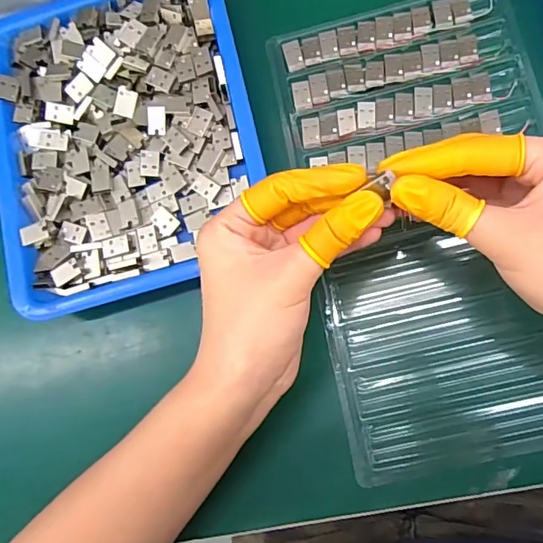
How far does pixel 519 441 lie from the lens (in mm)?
269

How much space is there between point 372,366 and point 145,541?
15.0 centimetres

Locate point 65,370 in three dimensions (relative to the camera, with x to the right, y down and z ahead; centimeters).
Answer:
(-12.9, 6.3, 34.8)

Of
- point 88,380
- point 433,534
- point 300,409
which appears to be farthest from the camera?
point 433,534

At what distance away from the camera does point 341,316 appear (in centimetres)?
30.1

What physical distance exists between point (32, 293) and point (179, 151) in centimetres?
12.8

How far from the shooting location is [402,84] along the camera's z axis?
1.006ft

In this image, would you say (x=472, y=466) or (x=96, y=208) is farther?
(x=96, y=208)

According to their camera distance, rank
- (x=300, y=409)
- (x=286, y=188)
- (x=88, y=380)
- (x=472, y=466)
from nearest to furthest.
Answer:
(x=286, y=188)
(x=472, y=466)
(x=300, y=409)
(x=88, y=380)

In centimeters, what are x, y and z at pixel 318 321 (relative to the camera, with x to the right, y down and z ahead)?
(3.2, 3.1, 30.8)

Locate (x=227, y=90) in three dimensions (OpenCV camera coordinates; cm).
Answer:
(-2.6, -11.7, 32.0)

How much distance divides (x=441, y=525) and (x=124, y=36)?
46.1 centimetres

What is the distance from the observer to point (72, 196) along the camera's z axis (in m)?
0.346

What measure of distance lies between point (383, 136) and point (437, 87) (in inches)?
1.87

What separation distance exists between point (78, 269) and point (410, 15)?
0.272 metres

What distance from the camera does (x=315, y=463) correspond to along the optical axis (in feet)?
0.975

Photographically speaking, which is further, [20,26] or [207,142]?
[20,26]

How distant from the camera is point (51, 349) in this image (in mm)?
351

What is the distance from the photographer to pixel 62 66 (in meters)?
0.353

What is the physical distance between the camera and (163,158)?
13.34 inches

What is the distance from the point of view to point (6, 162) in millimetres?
355

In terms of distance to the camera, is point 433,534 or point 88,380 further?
point 433,534

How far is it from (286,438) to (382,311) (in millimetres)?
96
